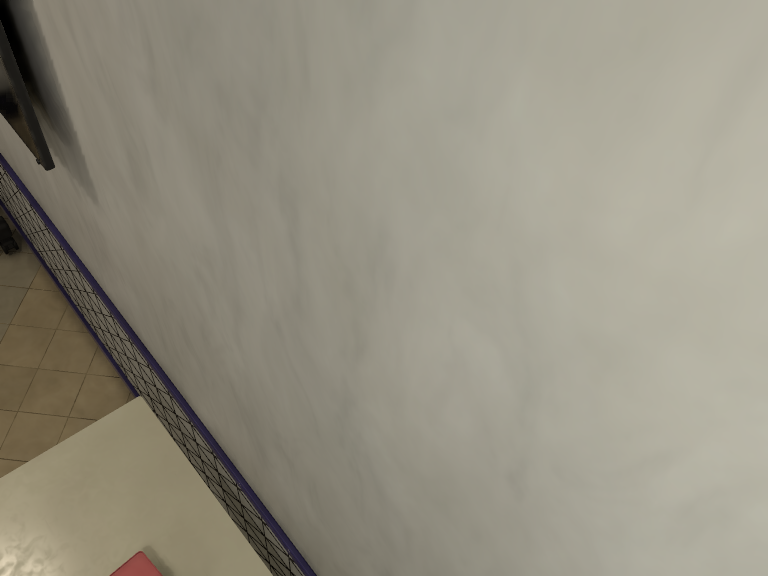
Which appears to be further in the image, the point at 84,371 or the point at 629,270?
the point at 84,371

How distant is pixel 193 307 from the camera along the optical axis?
139.7cm

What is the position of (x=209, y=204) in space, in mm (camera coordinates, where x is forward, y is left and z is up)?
(1031, 245, 117)

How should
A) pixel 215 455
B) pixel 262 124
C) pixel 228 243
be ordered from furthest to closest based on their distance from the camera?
pixel 215 455
pixel 228 243
pixel 262 124

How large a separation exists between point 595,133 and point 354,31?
0.227m

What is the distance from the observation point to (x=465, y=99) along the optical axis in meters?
0.498

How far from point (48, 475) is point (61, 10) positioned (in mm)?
1142

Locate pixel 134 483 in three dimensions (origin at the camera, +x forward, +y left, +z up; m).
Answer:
(1.791, 0.608, -0.477)

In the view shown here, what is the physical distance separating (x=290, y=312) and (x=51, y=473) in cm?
114.7

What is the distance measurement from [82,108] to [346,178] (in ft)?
2.839

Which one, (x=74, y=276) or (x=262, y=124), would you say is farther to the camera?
(x=74, y=276)

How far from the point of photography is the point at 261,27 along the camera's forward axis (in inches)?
26.49

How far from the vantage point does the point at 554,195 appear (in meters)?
0.474

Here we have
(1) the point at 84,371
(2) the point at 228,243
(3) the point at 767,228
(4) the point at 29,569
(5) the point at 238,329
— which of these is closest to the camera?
(3) the point at 767,228

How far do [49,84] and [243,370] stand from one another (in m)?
0.700

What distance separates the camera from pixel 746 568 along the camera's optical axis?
0.500m

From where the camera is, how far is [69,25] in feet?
3.784

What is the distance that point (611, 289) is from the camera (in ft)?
1.556

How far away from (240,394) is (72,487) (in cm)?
64.5

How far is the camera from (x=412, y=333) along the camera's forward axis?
0.727 metres

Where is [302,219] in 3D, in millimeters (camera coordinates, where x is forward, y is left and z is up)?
(805, 89, 75)

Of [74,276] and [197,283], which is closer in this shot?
[197,283]

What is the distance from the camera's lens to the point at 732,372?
16.84 inches
